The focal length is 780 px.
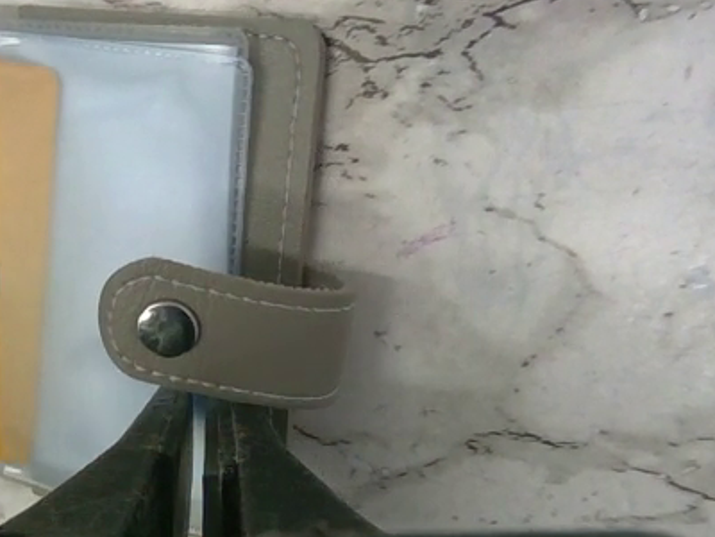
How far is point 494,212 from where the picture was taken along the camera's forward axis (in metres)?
0.132

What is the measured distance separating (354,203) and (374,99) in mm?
18

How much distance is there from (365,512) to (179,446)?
0.183ft

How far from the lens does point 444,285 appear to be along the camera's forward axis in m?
0.137

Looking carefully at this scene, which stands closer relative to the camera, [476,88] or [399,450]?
[476,88]

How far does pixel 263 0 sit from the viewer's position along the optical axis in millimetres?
130

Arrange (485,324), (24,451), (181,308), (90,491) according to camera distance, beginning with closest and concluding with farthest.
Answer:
(90,491)
(181,308)
(485,324)
(24,451)

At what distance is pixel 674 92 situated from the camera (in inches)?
4.81

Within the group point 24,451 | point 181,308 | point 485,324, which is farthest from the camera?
point 24,451

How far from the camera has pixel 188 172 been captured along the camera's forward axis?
0.136 metres

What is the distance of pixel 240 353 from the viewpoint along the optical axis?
0.123 m

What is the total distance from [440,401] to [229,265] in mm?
45

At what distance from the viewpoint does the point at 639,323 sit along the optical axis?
0.132 meters

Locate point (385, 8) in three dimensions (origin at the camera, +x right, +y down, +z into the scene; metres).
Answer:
(0.004, -0.041, 0.127)

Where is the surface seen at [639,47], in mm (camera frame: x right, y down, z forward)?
(40, -32, 122)

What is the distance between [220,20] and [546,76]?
54mm

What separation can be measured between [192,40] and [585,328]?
8.2 centimetres

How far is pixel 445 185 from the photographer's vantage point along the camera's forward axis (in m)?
0.133

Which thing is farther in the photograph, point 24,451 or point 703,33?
point 24,451

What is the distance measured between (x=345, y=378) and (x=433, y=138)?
1.83 inches

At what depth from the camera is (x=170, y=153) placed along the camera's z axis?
13.6 cm

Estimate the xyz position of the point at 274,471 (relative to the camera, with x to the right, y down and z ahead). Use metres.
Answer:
(-0.011, 0.025, 0.095)

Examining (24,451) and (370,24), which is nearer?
(370,24)
